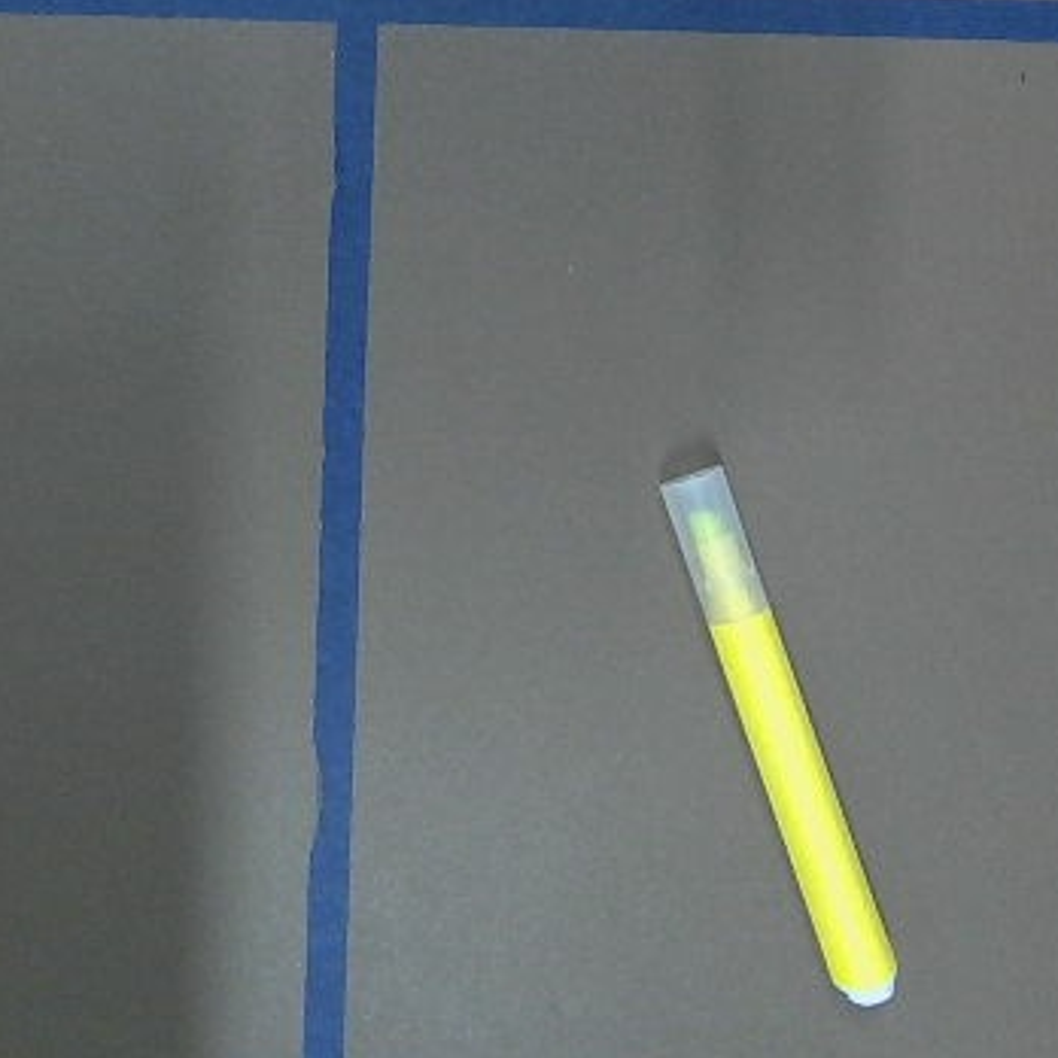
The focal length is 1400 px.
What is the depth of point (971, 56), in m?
0.336
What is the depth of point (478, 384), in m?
0.340
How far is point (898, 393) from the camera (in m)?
0.340
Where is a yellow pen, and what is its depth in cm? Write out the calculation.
Location: (843, 913)
Endpoints: (691, 476), (876, 1004)
Size in pixels = √((876 - 691)² + (1004 - 476)²) = 559 px
Real size ≈ 13.6 cm
Distance from the camera = focal length · real size / size in pixels = 1400 · 13.6 / 559 = 34.1 cm
